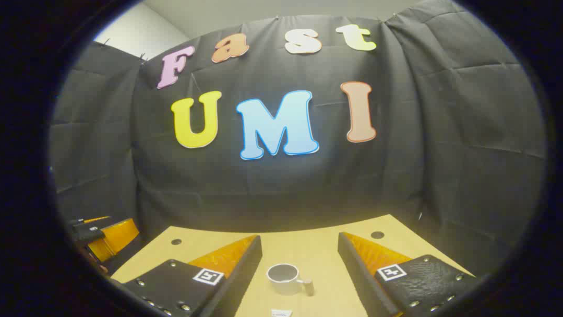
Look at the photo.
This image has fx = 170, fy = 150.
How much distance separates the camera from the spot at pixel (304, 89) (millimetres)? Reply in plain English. The depth of the spot at pixel (304, 89) is 714 mm.
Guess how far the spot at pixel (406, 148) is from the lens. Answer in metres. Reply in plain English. From the lens, the spot at pixel (406, 148) is about 0.681 m away.
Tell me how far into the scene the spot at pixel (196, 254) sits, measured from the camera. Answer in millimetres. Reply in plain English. Seen from the camera, the spot at pixel (196, 254) lies at a depth of 393 mm.
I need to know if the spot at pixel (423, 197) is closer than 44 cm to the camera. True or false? False
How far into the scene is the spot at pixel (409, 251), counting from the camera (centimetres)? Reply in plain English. The spot at pixel (409, 251) has a depth from the camera of 28.5 cm.
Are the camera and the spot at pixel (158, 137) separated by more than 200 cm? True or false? False
